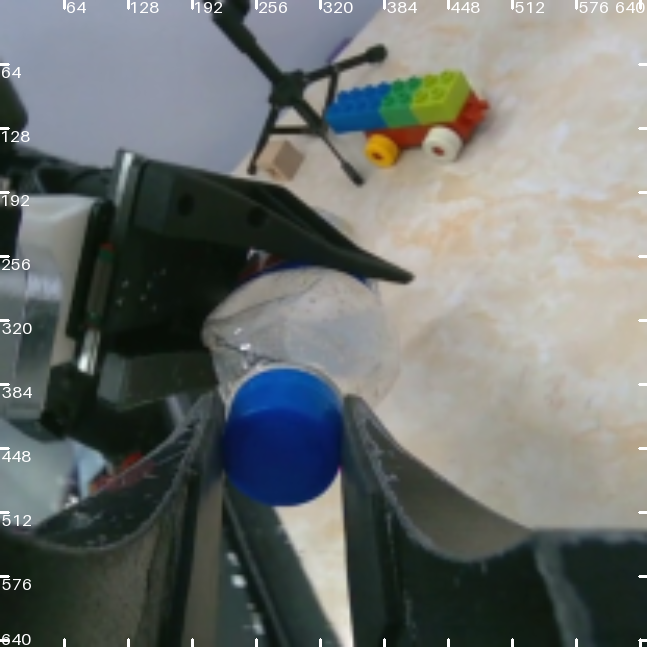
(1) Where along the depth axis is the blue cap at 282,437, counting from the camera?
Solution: About 133 millimetres.
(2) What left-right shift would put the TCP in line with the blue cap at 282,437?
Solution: Left by 1 millimetre.
